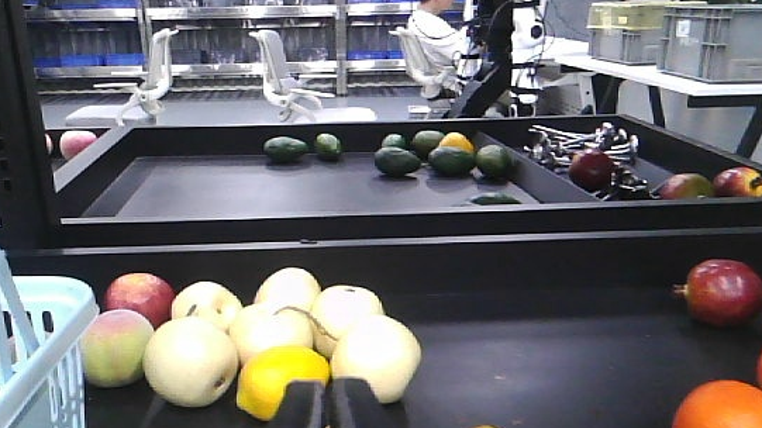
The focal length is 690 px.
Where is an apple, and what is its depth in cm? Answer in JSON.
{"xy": [189, 355], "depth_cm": 62.4}
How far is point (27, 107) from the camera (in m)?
0.86
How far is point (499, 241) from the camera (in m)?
0.86
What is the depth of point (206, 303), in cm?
72.0
